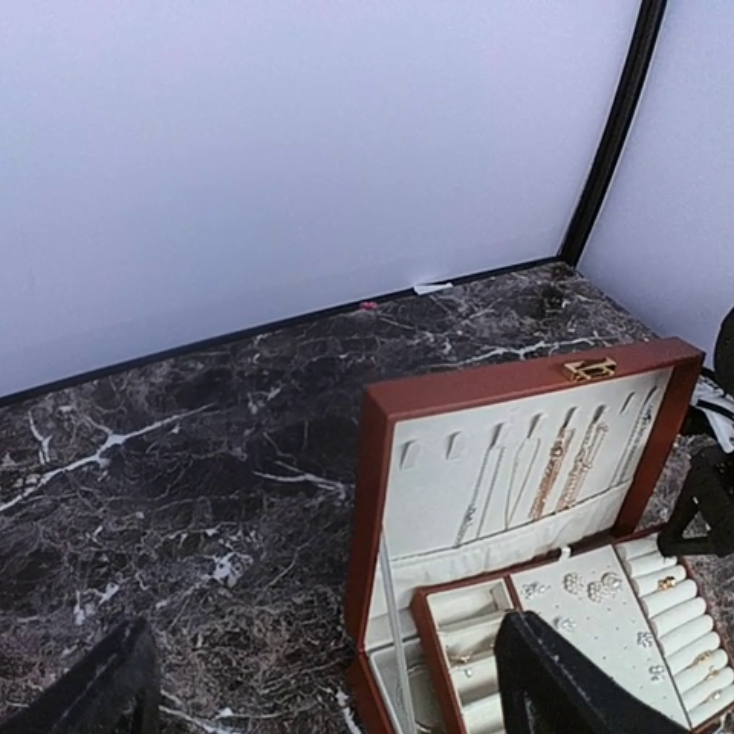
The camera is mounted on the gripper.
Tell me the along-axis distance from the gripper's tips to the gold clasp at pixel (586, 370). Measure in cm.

Approx. 16.1 cm.

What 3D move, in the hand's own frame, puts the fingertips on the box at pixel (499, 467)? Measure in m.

The gripper should go 0.096 m to the right, 0.073 m down and 0.165 m forward.

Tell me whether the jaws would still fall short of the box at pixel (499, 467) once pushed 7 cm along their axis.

Yes.

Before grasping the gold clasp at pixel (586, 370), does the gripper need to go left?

No.

